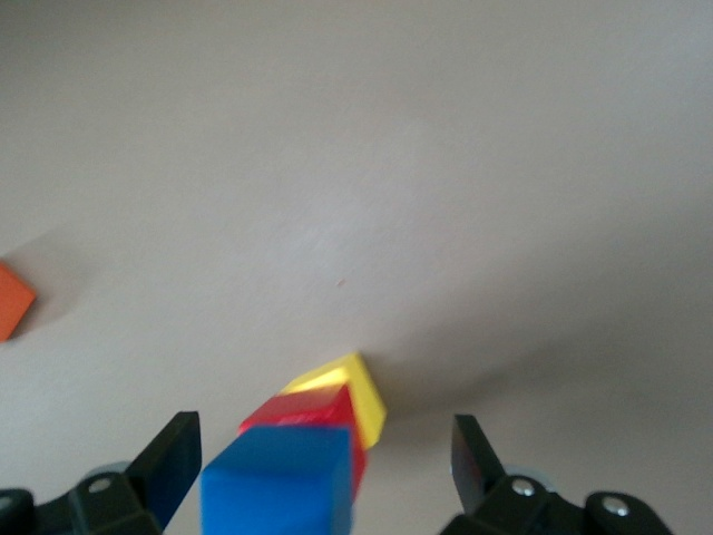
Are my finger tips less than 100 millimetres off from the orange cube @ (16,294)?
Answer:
no
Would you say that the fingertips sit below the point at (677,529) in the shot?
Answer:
no
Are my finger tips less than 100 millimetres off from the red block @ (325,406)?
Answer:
yes
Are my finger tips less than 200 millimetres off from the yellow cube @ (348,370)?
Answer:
yes
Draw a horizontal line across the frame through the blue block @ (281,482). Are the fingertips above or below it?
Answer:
above
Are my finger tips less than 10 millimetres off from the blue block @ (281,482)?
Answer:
no
